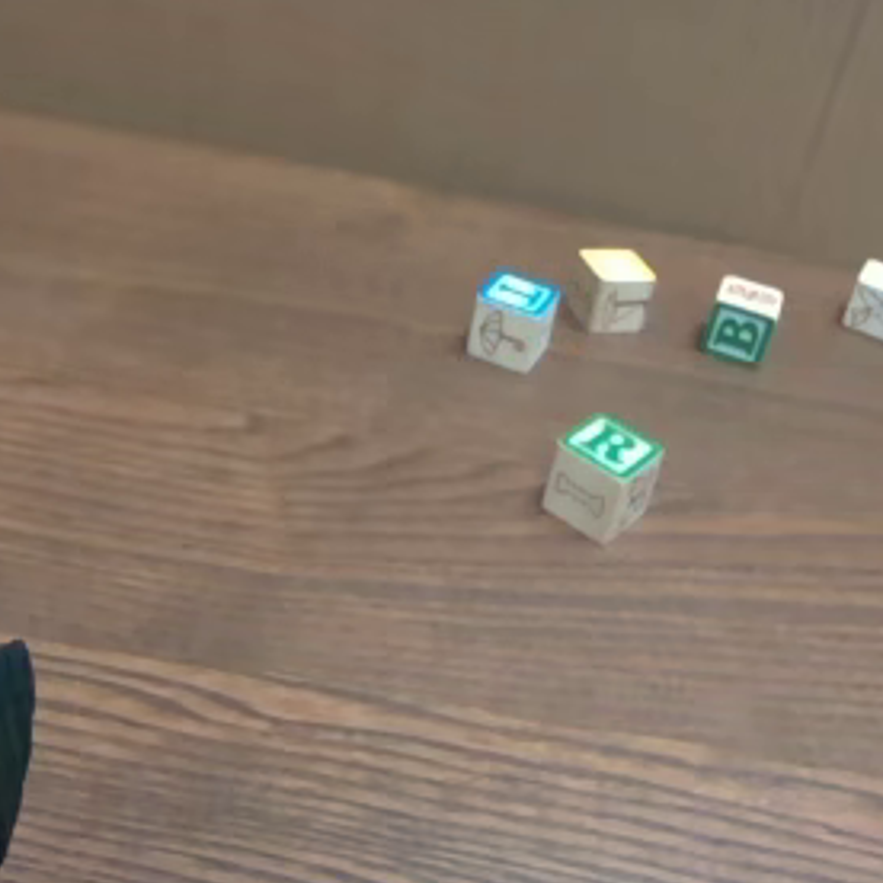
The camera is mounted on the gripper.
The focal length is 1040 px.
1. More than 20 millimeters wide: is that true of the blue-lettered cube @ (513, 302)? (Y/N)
Y
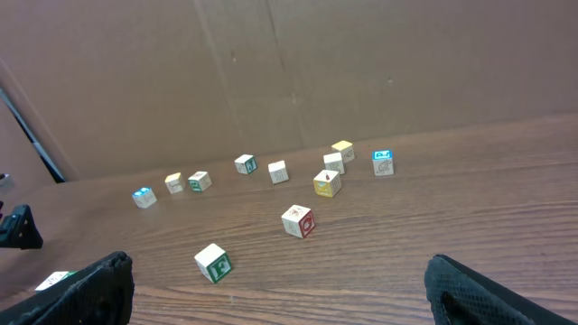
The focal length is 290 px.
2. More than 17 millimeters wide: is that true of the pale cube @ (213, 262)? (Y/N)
Y
